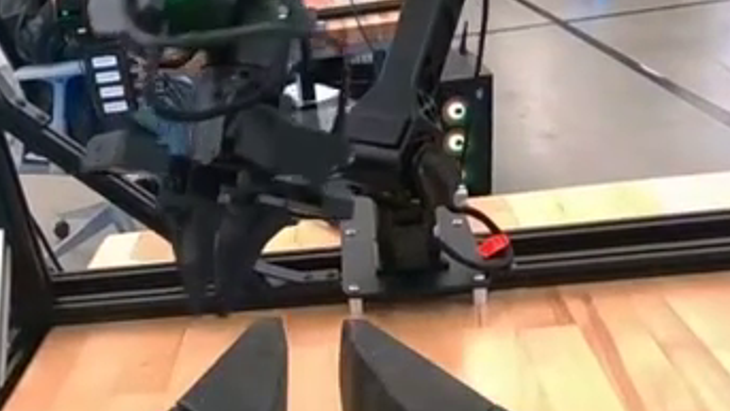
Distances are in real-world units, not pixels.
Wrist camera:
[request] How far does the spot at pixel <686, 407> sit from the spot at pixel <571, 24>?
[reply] 4.7 m
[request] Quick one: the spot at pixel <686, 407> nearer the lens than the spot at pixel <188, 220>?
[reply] Nope
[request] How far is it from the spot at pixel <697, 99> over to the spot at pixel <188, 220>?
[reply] 3.4 m
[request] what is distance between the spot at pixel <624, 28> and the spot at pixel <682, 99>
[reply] 1.3 m
